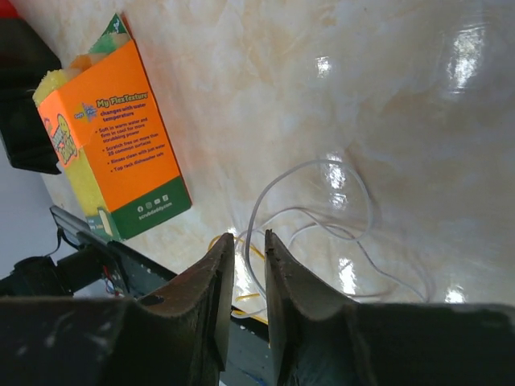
Prompt: teleop here, will the Scrub Daddy sponge box seen at x=100, y=118 fit between the pads at 6.2 in open?
A. No
B. Yes
Response: B. Yes

Prompt: Give me the depth of the Scrub Daddy sponge box seen at x=100, y=118.
A. 8.6 in
B. 12.5 in
Response: A. 8.6 in

